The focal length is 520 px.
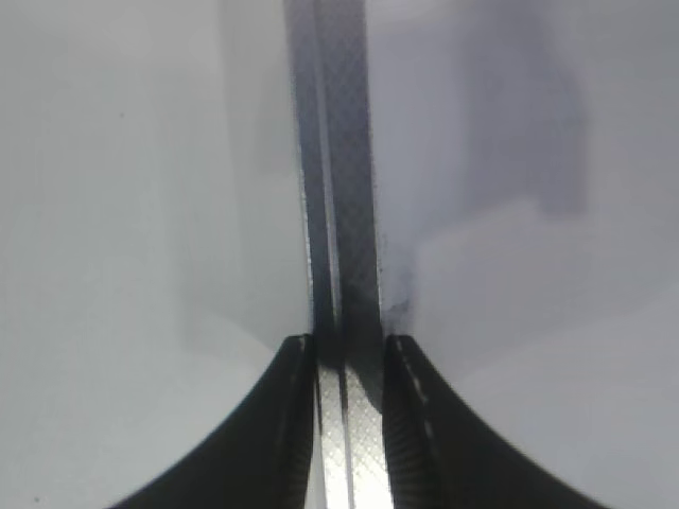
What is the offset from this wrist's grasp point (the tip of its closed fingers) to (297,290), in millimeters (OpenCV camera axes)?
(-12, -19, 3)

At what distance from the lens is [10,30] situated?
4.38 inches

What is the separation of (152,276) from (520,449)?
0.321ft

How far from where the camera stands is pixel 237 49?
0.11 metres

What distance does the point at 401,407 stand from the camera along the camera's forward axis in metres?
0.09

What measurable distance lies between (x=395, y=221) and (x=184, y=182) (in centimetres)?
4.8

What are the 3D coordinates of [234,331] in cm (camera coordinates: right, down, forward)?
(-2.5, 2.2, 12.4)

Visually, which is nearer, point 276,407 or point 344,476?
point 276,407

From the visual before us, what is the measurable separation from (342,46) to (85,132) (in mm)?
59

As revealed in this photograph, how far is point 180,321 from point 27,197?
0.04 meters

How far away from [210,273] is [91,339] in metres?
0.03

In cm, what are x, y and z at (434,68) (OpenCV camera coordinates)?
(2.1, -3.7, 11.4)

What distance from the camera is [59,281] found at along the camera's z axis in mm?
120

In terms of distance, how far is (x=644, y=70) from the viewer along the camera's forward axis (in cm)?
11.6

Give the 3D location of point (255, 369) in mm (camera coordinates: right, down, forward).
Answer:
(-20, 32, 125)

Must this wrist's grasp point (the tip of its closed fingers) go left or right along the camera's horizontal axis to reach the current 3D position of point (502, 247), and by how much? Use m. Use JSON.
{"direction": "right", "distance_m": 0.036}

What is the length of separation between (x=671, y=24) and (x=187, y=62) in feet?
0.35

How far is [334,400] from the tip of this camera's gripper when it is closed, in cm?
0.9

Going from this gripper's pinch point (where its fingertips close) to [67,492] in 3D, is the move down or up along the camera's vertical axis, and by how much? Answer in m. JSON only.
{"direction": "down", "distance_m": 0.030}

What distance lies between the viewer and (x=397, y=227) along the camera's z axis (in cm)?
11.9

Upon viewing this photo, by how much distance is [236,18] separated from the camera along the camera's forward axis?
0.370 feet

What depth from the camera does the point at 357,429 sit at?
4.95 inches

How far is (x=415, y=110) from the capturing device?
0.379ft

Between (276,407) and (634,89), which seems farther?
(634,89)

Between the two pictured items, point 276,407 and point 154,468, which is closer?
point 276,407
